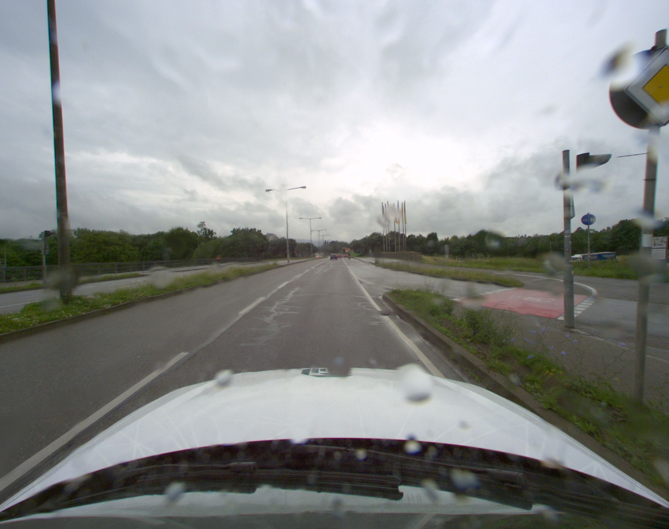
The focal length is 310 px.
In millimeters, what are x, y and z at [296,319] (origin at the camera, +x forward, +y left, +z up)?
(6916, 880, -1206)

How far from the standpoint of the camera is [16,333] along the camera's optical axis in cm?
542

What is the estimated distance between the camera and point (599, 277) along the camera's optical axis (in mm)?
15736

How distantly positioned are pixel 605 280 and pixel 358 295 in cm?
1245

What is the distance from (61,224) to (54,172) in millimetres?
1265

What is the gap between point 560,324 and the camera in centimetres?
647

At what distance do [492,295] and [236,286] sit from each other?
10319mm

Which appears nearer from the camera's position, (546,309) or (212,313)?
(212,313)

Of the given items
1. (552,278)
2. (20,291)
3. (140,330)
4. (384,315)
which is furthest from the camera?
(20,291)

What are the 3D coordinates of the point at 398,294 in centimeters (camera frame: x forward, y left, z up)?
(1003, -202, -94)

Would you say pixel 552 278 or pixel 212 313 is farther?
pixel 552 278

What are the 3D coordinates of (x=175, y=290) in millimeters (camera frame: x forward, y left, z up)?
(11224, 5970, -949)

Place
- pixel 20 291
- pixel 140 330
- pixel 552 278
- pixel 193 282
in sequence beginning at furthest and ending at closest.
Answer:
pixel 20 291 > pixel 552 278 > pixel 193 282 > pixel 140 330

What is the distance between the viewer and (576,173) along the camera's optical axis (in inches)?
245

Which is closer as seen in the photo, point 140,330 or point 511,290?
point 140,330

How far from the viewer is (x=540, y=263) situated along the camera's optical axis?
2244cm

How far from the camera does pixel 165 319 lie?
7000 mm

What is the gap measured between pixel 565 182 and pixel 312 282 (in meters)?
11.0

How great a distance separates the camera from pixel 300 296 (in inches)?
417

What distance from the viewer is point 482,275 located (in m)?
17.1

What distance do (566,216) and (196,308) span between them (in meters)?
9.04

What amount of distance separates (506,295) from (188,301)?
1102 cm

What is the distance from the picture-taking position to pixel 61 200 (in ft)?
23.8
